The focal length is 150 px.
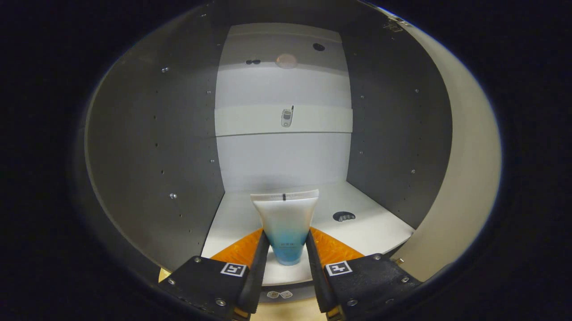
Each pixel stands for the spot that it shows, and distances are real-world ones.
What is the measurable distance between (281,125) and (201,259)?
0.310 m

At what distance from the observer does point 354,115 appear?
0.327m

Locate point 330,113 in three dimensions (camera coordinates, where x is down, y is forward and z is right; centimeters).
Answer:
(-14.9, 32.5, 10.0)

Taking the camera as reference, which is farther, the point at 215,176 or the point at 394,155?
the point at 215,176

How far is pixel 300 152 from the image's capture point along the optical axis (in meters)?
0.346

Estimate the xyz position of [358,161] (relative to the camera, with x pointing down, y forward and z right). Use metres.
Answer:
(-0.015, 0.339, 0.173)

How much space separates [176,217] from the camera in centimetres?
12.0

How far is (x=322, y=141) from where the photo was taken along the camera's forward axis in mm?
346

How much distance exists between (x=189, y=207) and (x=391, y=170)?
343 millimetres

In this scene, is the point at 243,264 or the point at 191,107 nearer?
the point at 243,264

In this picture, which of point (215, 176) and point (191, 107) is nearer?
point (191, 107)

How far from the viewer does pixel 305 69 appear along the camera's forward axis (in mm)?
278

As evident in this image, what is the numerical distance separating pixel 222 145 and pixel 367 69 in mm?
392

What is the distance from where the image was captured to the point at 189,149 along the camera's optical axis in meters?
0.176

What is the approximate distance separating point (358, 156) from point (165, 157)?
1.240 ft

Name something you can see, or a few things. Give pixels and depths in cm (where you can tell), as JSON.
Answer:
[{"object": "cabinet door", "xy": [465, 187]}, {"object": "white back panel", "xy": [281, 156], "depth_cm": 34.1}, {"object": "small sticker", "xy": [287, 117], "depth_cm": 31.2}]

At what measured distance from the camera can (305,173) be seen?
1.215 feet

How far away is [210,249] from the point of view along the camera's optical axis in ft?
0.523
